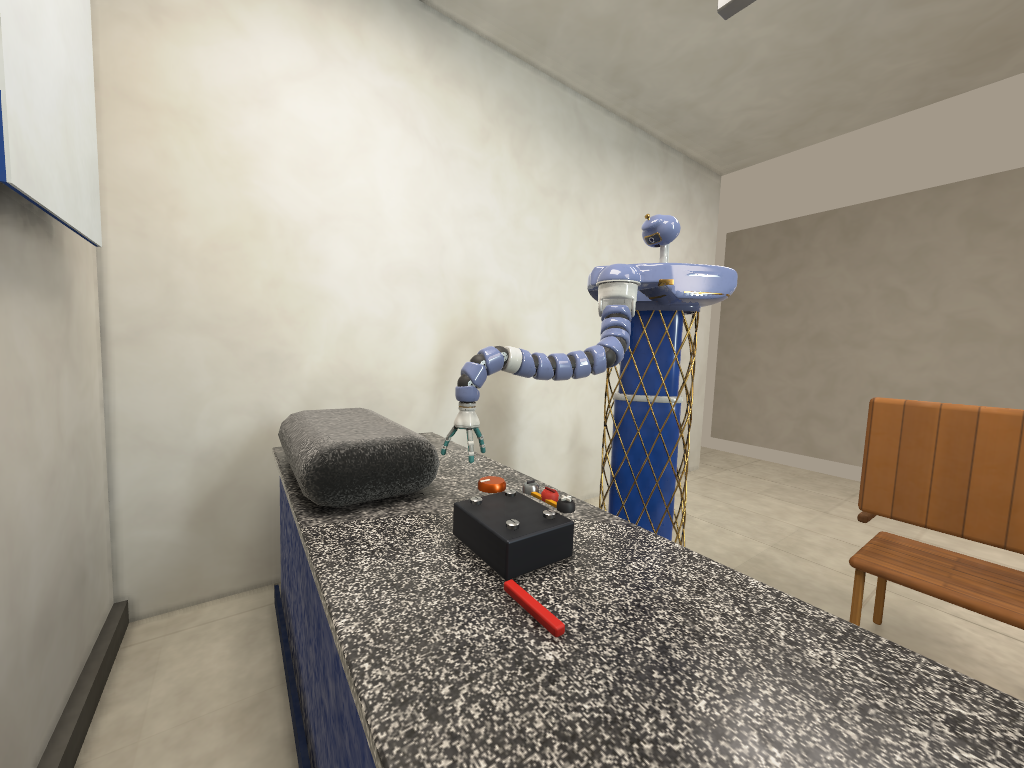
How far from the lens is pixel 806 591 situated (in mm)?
2383

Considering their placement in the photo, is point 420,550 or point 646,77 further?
point 646,77

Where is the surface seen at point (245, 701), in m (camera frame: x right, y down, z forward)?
(-1.043, 1.243, 1.518)

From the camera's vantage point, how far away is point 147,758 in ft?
4.26

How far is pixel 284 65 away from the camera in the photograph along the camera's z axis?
2083mm

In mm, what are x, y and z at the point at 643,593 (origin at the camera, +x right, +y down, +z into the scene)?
(301, 479, 887)

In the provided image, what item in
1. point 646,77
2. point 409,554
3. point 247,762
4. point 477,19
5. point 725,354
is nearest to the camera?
point 409,554

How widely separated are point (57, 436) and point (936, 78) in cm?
566.2

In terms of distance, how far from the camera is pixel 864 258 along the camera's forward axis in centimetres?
527.7

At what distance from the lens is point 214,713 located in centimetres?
146.5

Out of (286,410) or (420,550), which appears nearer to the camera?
(420,550)

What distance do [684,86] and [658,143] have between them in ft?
2.59

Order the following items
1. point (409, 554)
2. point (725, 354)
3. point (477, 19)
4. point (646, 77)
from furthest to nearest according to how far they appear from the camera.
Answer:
1. point (725, 354)
2. point (646, 77)
3. point (477, 19)
4. point (409, 554)

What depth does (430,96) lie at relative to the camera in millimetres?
2552

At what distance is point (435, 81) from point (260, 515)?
2.92 metres

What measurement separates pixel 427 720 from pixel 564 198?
11.352 feet

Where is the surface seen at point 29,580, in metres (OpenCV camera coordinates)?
(-1.411, 0.575, 1.134)

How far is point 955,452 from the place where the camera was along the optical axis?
59.28 inches

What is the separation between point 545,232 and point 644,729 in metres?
3.17

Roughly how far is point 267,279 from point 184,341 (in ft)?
1.65

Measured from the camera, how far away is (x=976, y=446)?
1.46 metres

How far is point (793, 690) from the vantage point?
25.15 inches

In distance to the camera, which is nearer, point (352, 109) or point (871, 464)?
point (871, 464)
